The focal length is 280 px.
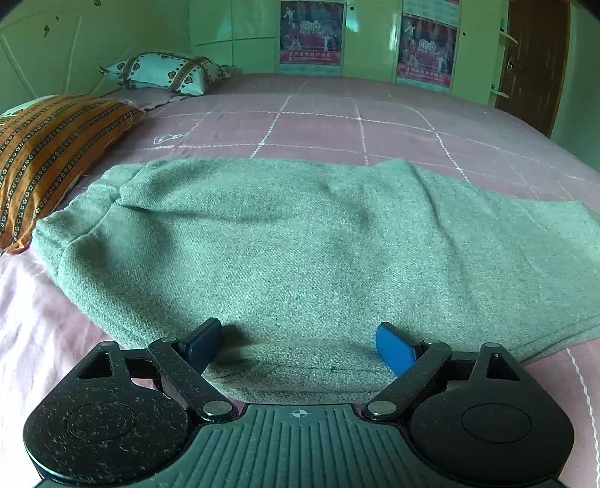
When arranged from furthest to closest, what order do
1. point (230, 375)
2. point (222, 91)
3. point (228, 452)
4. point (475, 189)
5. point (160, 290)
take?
point (222, 91) > point (475, 189) > point (160, 290) > point (230, 375) > point (228, 452)

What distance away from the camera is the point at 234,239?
19.2 centimetres

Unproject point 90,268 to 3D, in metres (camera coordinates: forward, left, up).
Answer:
(0.134, 0.123, -0.005)

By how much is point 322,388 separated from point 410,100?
0.848m

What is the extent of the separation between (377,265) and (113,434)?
17.3cm

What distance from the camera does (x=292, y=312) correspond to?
15.2 centimetres

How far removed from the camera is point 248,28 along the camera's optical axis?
1305mm

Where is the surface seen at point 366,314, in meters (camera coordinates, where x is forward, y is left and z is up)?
(0.155, -0.040, -0.030)

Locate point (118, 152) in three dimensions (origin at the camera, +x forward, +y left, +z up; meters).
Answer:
(0.388, 0.310, 0.187)

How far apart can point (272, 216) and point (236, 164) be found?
0.270 feet

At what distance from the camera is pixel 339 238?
19.7cm

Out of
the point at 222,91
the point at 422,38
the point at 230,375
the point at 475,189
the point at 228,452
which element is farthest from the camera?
the point at 422,38

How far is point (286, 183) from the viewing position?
24.4 centimetres

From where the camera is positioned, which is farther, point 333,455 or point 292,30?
point 292,30

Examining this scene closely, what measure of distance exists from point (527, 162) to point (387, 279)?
0.564 m

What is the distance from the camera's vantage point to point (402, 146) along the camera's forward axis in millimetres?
390

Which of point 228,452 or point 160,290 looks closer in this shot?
point 228,452

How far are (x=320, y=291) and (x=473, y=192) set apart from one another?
0.231m

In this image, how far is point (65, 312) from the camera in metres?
0.148

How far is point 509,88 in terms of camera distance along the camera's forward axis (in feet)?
5.179

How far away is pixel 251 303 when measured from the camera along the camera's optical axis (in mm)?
155

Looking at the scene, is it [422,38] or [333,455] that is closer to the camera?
[333,455]

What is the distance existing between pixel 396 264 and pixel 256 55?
185.9 cm
